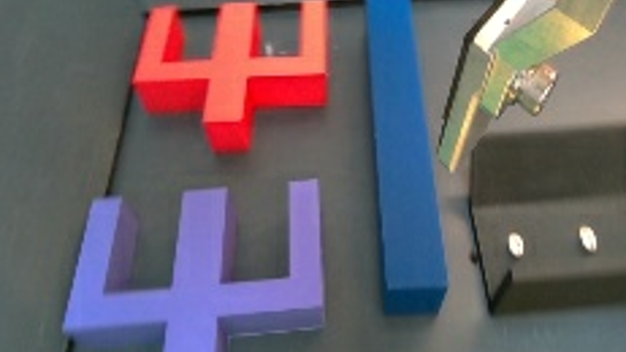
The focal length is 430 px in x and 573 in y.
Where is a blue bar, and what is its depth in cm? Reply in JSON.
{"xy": [415, 269], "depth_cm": 25.5}
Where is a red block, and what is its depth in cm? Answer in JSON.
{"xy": [237, 79], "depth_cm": 33.7}
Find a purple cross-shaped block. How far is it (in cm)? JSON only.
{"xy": [196, 318], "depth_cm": 25.2}
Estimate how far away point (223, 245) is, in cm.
27.5
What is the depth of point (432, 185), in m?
0.281
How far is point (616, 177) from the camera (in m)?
0.303
